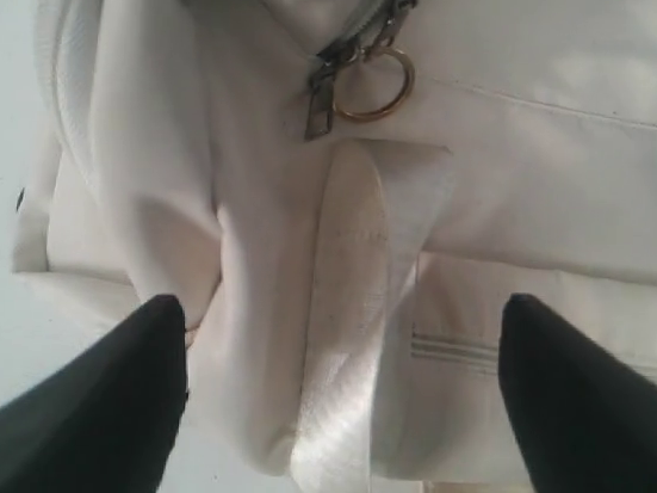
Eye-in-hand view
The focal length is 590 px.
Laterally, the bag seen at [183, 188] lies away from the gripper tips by 4.0 cm to the left.
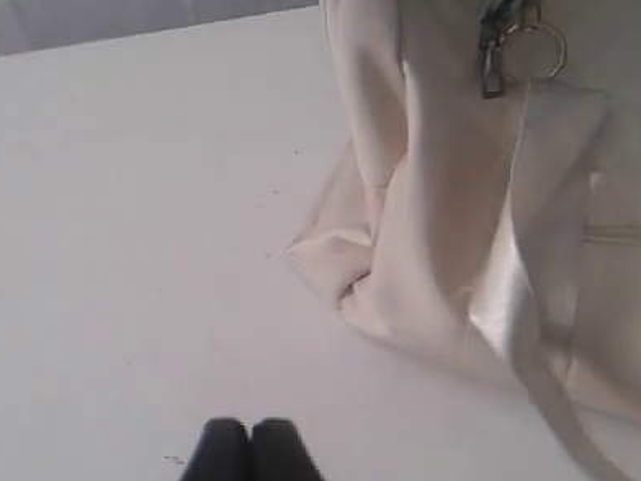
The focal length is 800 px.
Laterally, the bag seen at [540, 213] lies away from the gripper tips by 10.8 cm to the right.
